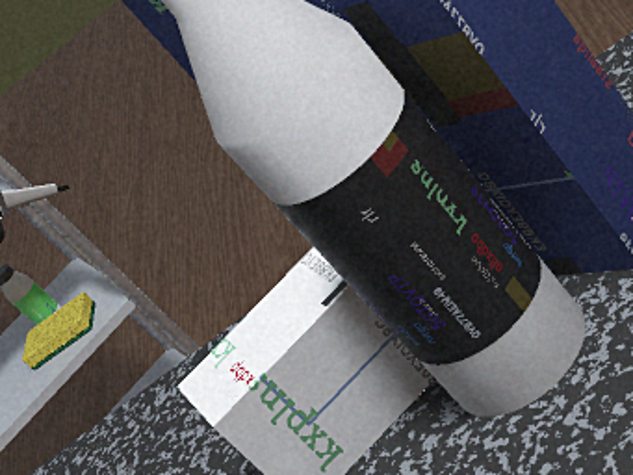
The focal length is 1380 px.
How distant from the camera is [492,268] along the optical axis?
2.004ft

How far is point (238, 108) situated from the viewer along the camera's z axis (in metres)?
0.566

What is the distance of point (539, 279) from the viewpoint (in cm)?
63.2

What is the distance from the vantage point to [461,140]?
0.650 metres

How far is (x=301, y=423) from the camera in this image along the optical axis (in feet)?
2.226

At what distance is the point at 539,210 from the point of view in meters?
0.662

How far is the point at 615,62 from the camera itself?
32.03 inches

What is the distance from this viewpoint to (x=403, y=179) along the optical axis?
58.3 centimetres
